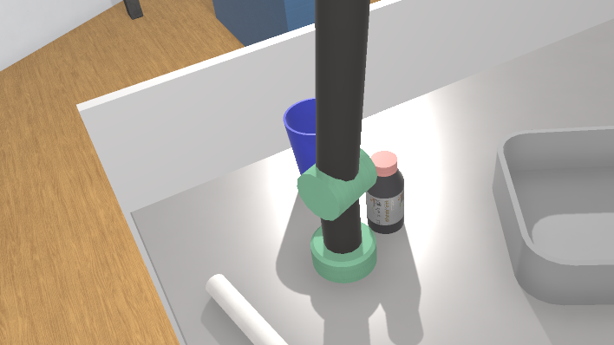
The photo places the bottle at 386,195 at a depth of 661 millimeters.
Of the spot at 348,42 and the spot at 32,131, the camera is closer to the spot at 348,42.
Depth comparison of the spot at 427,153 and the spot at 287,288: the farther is the spot at 427,153.
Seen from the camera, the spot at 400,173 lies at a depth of 666 millimeters.
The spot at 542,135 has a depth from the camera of 721 millimeters.
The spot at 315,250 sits 647 millimeters from the camera.
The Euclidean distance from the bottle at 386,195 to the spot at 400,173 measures 29 millimeters.
